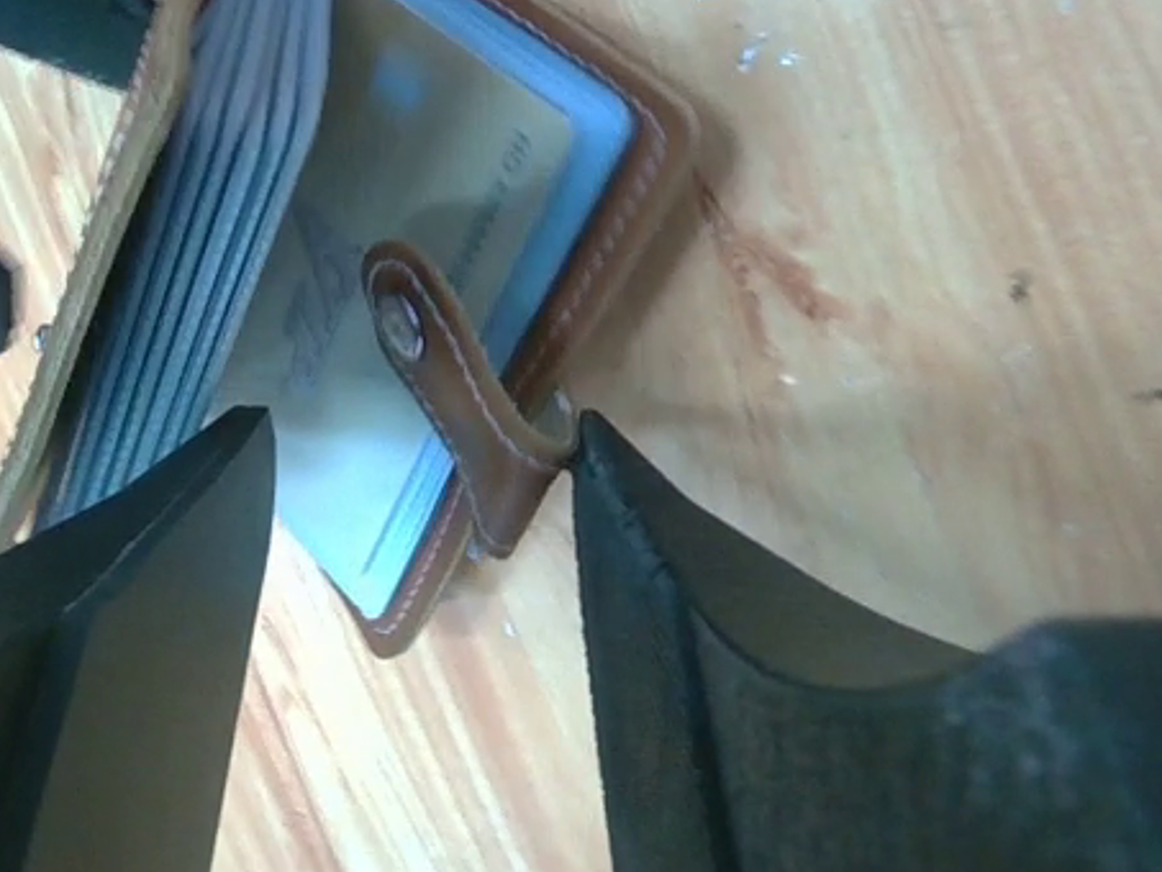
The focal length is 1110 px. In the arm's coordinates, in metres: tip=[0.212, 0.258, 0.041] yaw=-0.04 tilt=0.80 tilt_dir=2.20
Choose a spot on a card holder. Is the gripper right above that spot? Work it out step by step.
Card holder: pixel (509, 455)
Going straight down, the gripper lands at: (437, 419)
Gap right in the image ~ 0.017 m
Gap up in the image ~ 0.003 m
Image right, in the arm's axes = (cos(yaw), sin(yaw)) = (cos(-0.04), sin(-0.04)) = (0.999, -0.040)
Image up, in the arm's axes = (-sin(yaw), cos(yaw)) = (0.040, 0.999)
Move = gap right * image right + gap up * image up = 0.017 * (0.999, -0.040) + 0.003 * (0.040, 0.999) = (0.017, 0.002) m
New position = tip + move = (0.212, 0.258) + (0.017, 0.002) = (0.229, 0.260) m
Length of the move = sqrt(0.017**2 + 0.002**2) = 0.017 m
Lined up (within 0.02 m)? 0.017 < 0.02, so yes
